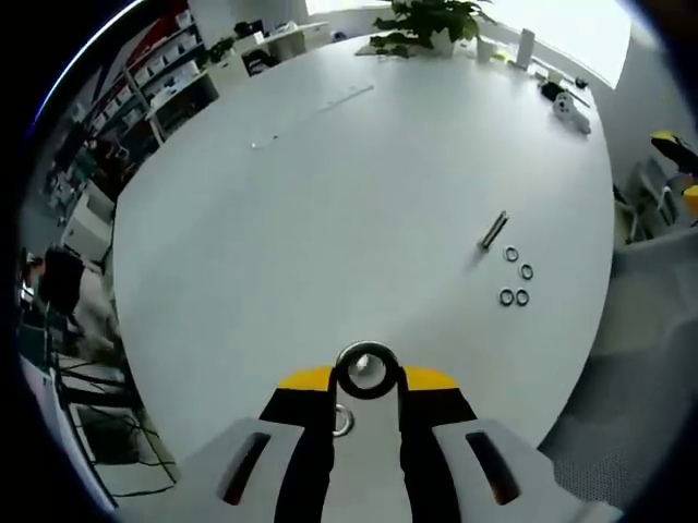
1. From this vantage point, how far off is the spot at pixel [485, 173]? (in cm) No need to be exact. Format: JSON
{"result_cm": 27}
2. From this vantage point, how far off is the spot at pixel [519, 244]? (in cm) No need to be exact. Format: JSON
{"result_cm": 23}
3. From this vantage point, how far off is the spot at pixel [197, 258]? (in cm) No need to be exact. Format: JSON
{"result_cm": 27}
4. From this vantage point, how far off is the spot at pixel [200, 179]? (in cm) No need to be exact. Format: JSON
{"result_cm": 35}
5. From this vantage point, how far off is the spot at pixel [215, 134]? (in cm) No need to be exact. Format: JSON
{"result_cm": 42}
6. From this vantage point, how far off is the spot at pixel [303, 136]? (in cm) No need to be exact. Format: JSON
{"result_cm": 34}
